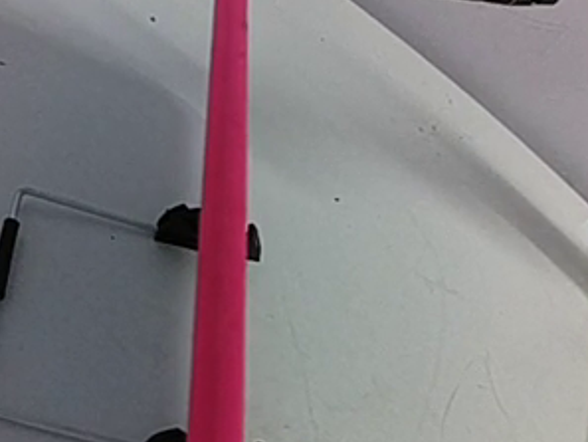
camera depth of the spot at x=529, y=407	54.5 centimeters
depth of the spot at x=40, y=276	38.9 centimeters
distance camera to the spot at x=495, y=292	61.2 centimeters
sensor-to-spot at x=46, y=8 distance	54.1 centimeters
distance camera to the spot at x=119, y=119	50.3 centimeters
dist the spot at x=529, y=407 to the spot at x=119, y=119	41.5 centimeters
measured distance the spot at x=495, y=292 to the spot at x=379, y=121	20.9 centimeters
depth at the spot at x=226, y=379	7.3 centimeters
